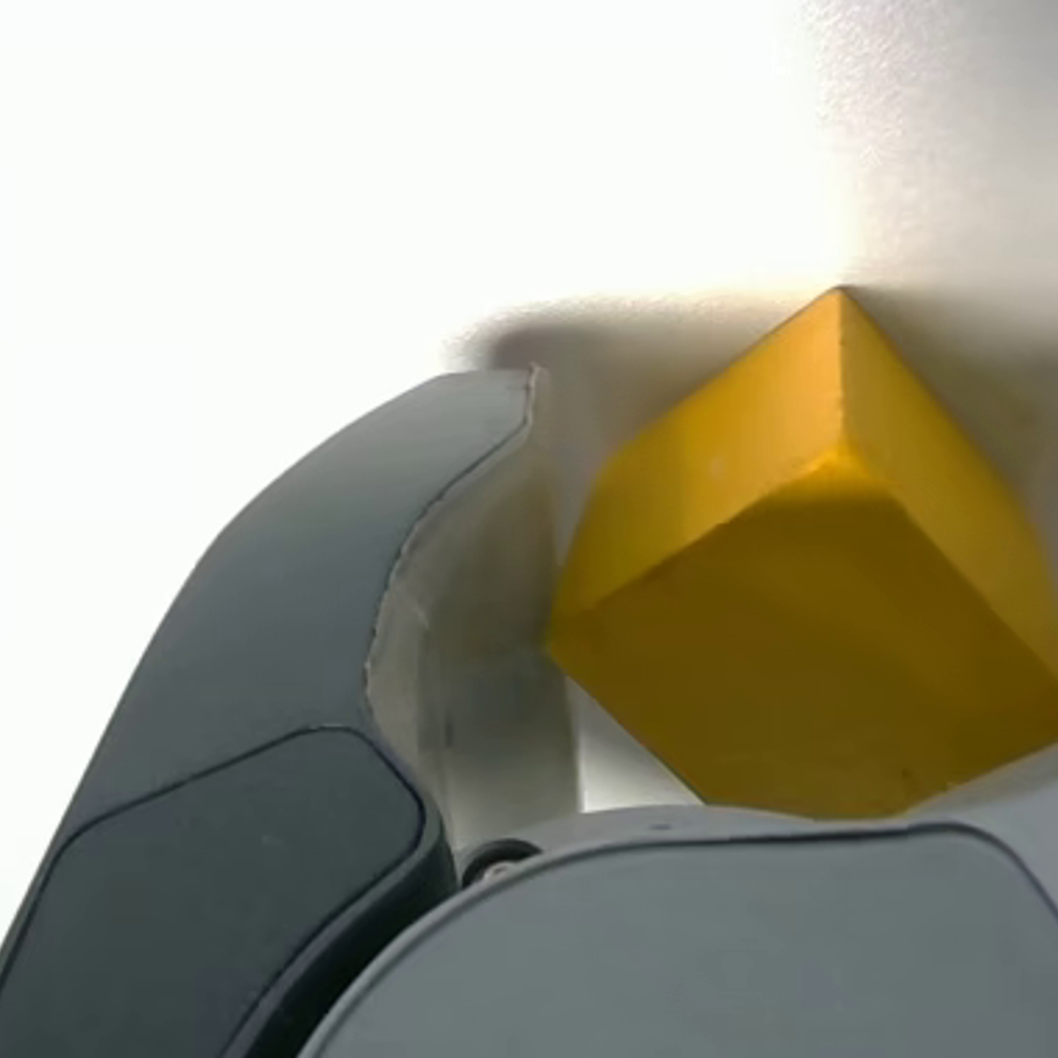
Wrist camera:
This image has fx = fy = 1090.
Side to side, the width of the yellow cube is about 5.1 cm.
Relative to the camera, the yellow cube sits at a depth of 10.7 cm.
